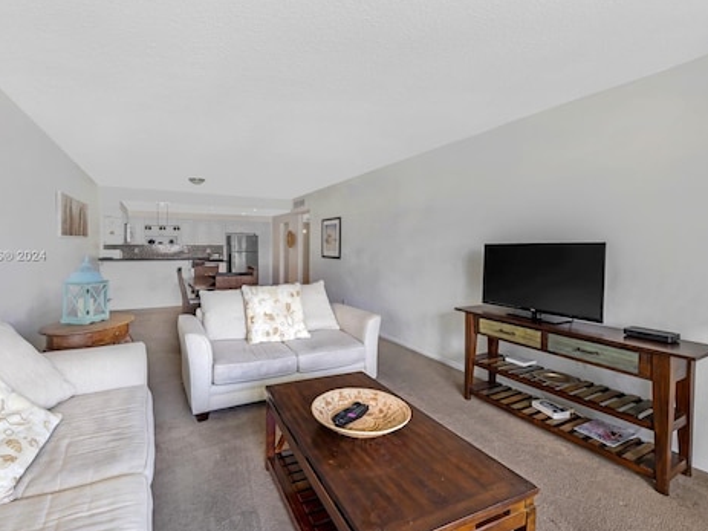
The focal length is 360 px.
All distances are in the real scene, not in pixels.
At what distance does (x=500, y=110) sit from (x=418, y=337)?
2368 millimetres

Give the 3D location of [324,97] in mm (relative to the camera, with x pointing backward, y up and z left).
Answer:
(-2361, 1126, 205)

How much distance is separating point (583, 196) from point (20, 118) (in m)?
3.99

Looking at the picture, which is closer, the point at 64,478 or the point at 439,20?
the point at 64,478

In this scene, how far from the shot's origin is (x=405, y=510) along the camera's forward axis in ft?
3.55

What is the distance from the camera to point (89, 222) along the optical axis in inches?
179

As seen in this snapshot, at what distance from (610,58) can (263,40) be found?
1848mm

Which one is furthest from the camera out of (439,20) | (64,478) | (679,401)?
(679,401)

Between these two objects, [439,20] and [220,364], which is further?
[220,364]

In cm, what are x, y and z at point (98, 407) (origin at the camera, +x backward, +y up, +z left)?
(-163, -66, 120)

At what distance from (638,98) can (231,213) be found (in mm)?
6979

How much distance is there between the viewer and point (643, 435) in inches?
90.1

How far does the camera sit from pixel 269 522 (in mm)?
1565

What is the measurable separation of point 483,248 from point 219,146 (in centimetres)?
262

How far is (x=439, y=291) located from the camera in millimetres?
3703

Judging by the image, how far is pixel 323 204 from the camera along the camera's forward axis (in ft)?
19.9

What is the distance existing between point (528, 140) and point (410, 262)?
1723 mm

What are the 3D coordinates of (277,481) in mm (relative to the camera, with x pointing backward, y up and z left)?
(-1767, -1054, 384)

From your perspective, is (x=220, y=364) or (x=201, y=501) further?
(x=220, y=364)

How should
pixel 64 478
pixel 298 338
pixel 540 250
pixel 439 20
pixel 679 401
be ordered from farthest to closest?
pixel 298 338, pixel 540 250, pixel 679 401, pixel 439 20, pixel 64 478

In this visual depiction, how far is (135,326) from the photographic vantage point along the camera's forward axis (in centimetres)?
506

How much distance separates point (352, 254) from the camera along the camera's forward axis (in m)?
5.25

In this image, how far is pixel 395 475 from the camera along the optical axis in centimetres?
124
